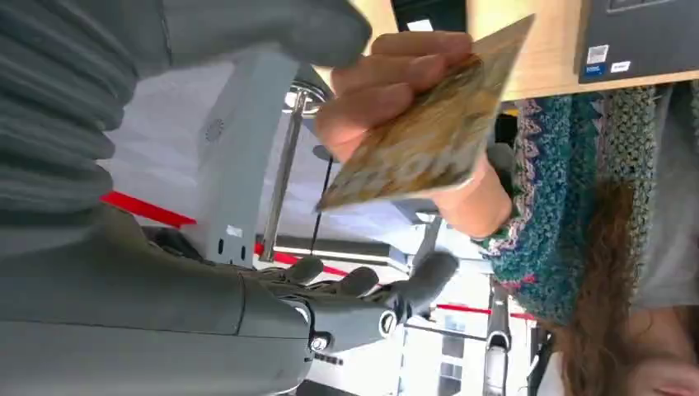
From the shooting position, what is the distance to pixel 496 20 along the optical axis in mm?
357

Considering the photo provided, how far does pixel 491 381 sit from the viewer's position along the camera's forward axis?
1.51 m

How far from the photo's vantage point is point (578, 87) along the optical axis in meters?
0.42

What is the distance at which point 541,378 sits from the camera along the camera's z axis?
1.48 m
